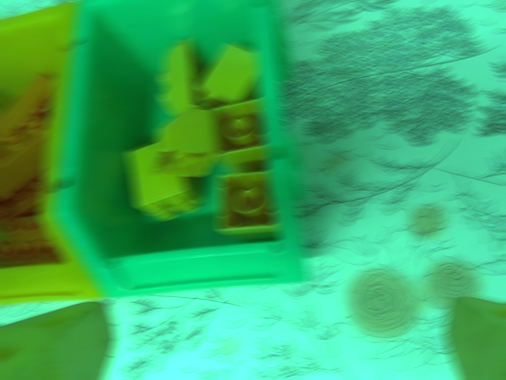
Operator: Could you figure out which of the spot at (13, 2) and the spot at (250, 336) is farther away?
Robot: the spot at (13, 2)
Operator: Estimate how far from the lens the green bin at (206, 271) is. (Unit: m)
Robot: 0.212 metres
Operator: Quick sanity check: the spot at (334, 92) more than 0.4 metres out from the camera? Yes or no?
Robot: no
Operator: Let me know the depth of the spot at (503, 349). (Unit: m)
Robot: 0.071 metres
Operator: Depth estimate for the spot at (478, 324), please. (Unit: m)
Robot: 0.079 metres
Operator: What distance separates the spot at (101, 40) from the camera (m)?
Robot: 0.236 metres
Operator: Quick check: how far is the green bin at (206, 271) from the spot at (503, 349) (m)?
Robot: 0.160 metres
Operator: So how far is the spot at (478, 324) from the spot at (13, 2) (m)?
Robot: 0.460 metres
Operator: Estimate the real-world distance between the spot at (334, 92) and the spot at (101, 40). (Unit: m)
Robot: 0.155 metres
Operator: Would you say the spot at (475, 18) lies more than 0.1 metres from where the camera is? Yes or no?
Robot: yes
